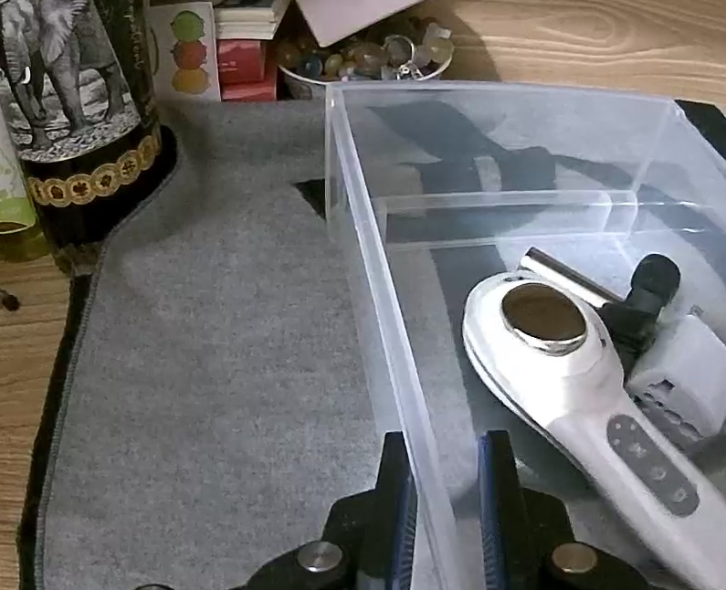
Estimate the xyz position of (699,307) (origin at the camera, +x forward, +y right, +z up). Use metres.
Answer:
(0.220, 0.150, -0.005)

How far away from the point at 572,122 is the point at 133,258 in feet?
0.652

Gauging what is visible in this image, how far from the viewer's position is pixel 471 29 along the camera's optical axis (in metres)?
0.371

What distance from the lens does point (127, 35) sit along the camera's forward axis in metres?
0.189

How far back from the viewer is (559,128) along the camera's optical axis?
228 mm

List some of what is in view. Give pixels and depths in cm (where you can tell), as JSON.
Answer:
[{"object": "dark wine bottle", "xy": [65, 20], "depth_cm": 16.3}, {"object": "clear plastic bin", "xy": [645, 121]}, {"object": "grey-white adapter", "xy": [686, 376], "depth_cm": 16.3}]

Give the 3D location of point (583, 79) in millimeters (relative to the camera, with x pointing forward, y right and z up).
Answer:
(403, 171, 175)

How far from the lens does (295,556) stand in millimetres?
79

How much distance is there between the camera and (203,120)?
0.274 meters

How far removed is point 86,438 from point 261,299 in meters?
0.092

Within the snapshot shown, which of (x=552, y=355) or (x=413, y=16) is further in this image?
(x=413, y=16)

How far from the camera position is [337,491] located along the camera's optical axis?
17.7 cm

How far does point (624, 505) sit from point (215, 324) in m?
0.165

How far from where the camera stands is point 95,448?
0.185 metres

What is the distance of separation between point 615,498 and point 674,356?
5.4 centimetres

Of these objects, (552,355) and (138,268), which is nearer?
(552,355)

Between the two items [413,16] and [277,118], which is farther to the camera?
[413,16]

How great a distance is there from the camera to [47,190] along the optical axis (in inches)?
8.21
